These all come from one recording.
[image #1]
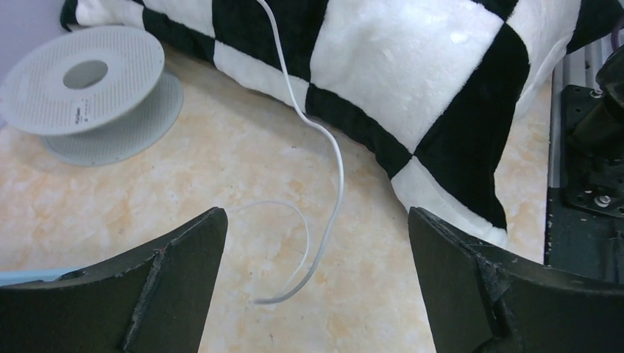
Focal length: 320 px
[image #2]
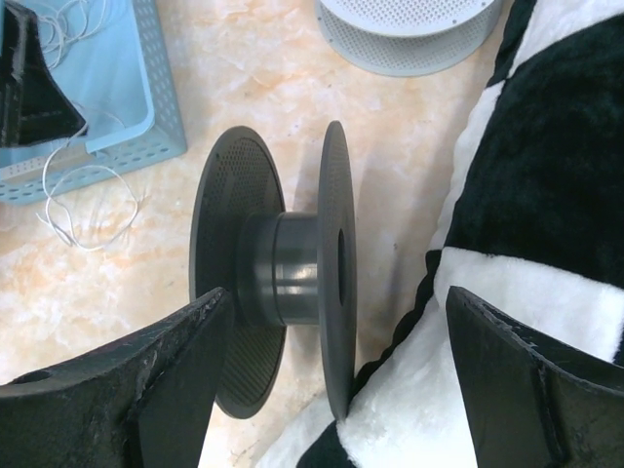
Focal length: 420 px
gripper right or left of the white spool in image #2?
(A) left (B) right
A
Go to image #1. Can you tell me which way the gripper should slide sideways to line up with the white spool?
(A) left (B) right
A
